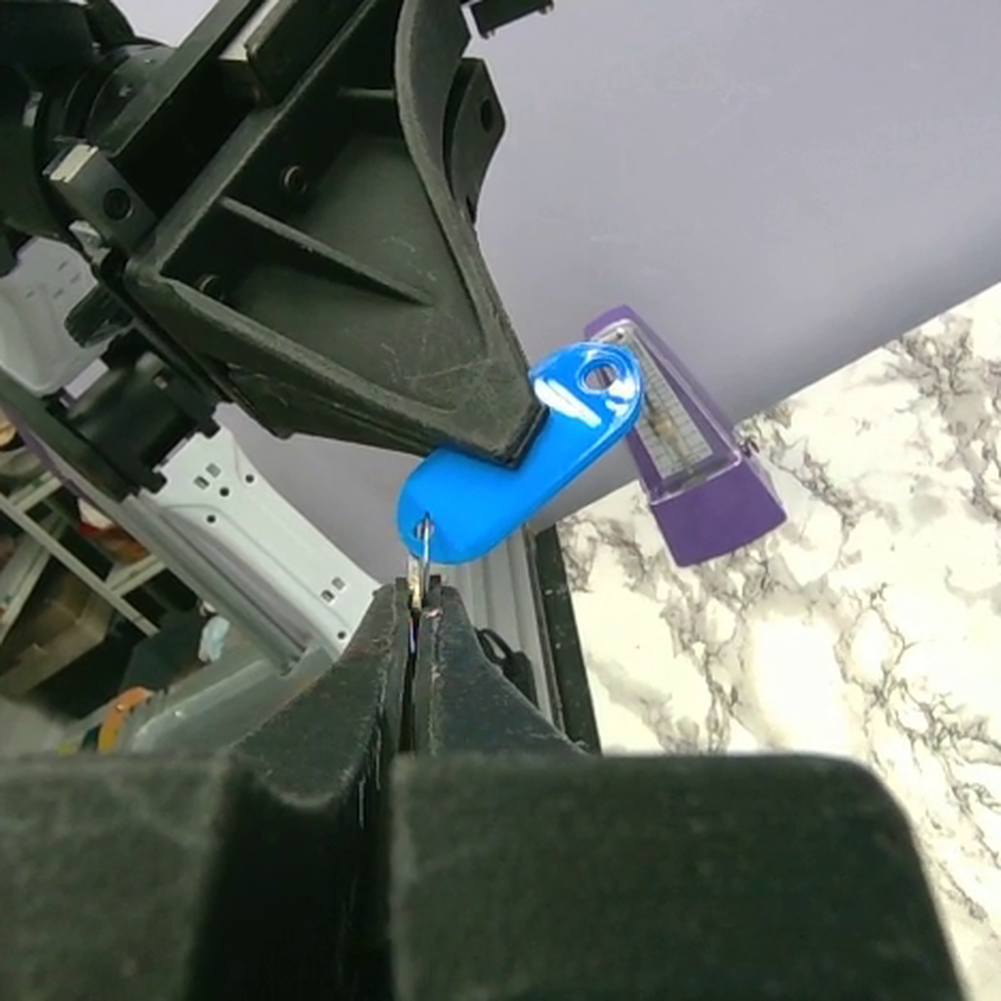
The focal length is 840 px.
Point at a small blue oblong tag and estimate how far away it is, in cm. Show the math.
Location: (478, 499)
Endpoints: (409, 546), (633, 357)
Apparent size = √((633 - 409)² + (546 - 357)²) = 293 px
Actual size ≈ 4.9 cm
Depth = focal length · actual size / apparent size = 840 · 4.9 / 293 = 14.0 cm
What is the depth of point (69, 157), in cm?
15.9
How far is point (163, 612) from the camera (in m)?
2.836
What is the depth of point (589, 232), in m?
0.706
